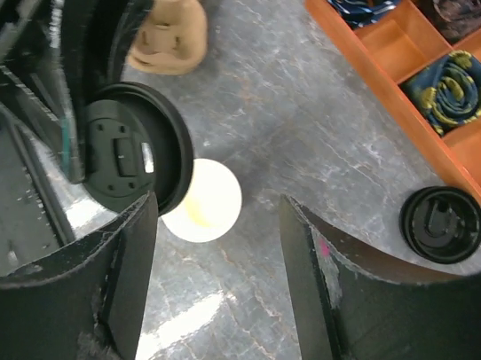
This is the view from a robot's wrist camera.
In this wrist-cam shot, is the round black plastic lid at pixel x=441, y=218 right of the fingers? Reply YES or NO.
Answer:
YES
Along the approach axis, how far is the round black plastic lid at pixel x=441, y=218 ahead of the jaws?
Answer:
0.127 meters
